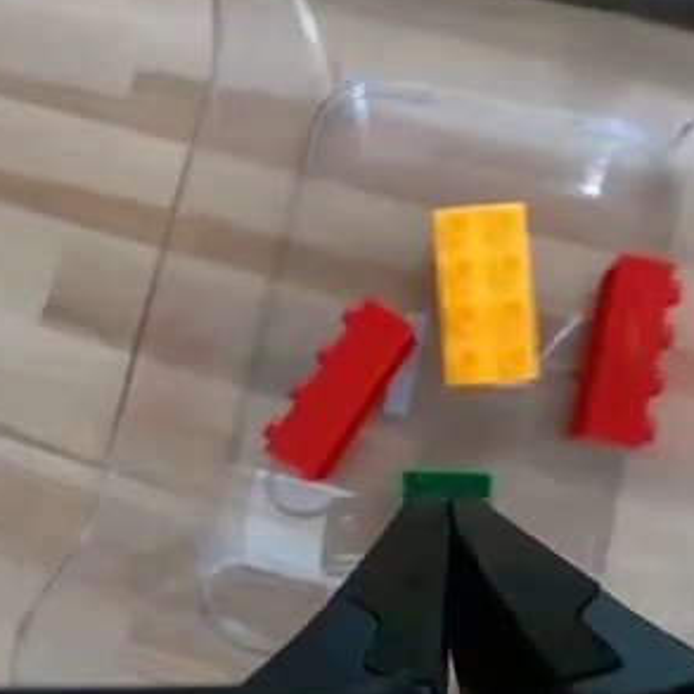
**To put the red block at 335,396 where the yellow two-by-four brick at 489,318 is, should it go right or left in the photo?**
Right.

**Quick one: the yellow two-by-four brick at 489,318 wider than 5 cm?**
Nope.

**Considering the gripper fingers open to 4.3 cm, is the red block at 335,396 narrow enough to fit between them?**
Yep.

